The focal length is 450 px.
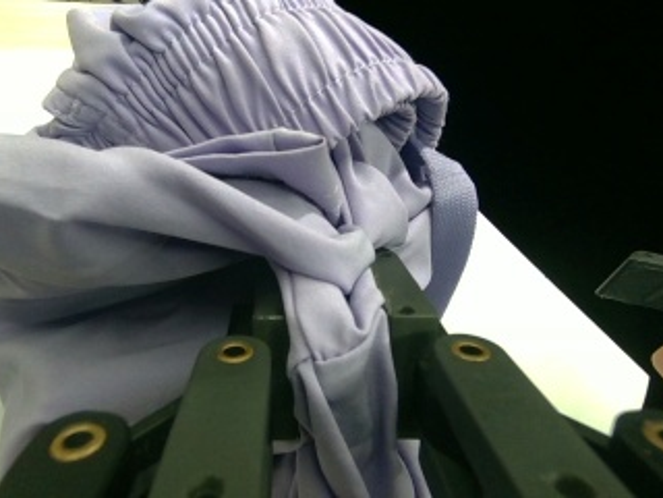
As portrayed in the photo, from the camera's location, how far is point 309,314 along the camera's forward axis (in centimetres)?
7.6

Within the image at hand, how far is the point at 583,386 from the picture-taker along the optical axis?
1.353ft

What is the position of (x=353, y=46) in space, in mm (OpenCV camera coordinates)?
(4, -39, 88)

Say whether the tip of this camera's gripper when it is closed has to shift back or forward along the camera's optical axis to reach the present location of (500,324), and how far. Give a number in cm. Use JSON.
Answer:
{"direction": "forward", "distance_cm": 29.2}

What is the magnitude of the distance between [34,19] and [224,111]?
40.7 cm

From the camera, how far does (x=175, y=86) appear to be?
0.268ft

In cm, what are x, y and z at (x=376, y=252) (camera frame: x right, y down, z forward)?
(0.9, 0.1, 9.9)

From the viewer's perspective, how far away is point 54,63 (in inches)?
12.54

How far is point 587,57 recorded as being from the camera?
80.3 cm

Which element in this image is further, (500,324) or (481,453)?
(500,324)

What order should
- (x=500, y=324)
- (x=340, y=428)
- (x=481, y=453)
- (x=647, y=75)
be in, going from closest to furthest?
1. (x=481, y=453)
2. (x=340, y=428)
3. (x=500, y=324)
4. (x=647, y=75)

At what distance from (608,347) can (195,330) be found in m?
0.491

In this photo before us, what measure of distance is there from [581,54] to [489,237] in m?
0.520

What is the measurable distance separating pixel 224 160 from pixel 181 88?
1.8cm

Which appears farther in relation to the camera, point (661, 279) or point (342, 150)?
point (661, 279)

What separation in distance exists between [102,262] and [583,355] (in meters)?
0.466

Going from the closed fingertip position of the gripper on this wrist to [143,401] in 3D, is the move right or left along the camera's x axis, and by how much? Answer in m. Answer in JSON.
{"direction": "left", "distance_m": 0.035}

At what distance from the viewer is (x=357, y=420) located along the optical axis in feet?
0.250

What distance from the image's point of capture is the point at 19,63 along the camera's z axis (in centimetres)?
30.2

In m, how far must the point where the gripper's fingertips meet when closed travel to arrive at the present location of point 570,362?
0.389

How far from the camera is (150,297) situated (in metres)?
0.097

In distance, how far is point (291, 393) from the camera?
0.254 feet

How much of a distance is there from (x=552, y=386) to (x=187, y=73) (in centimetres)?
40.0

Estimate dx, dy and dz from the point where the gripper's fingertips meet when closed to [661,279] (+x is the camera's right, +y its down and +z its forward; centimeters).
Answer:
(14.5, 0.6, 9.5)

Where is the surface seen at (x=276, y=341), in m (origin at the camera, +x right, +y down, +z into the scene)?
(-0.010, 0.016, 0.079)

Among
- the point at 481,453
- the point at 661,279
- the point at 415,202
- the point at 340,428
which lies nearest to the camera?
the point at 481,453

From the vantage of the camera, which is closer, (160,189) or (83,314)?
(160,189)
